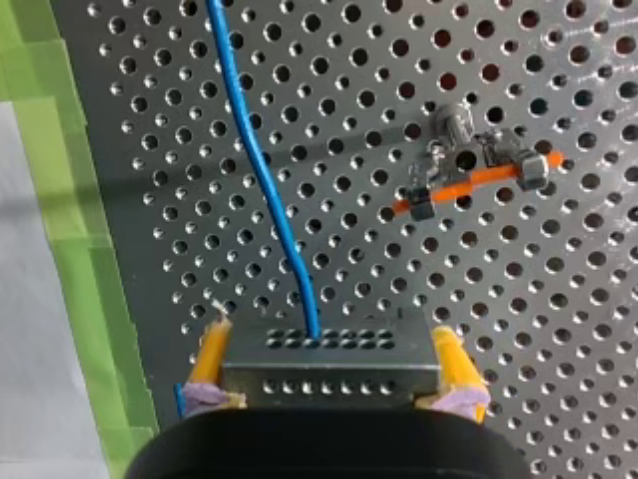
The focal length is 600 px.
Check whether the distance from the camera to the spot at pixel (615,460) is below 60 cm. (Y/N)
Y
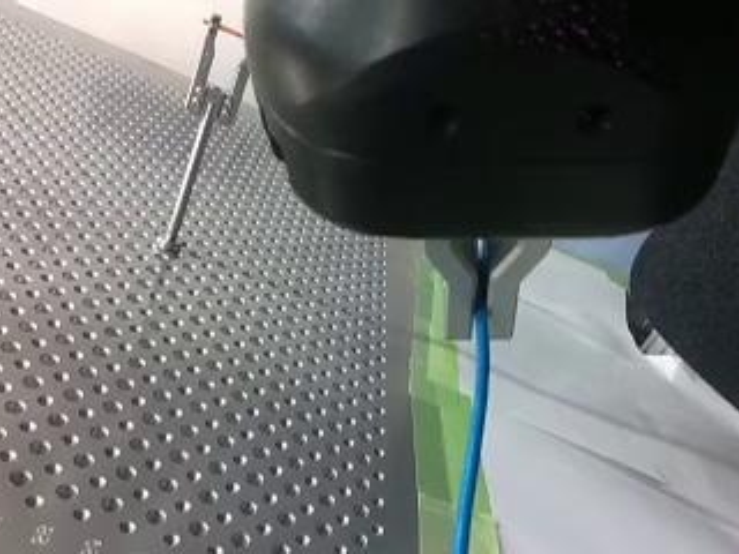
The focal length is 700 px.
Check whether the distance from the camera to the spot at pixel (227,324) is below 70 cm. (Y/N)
Y
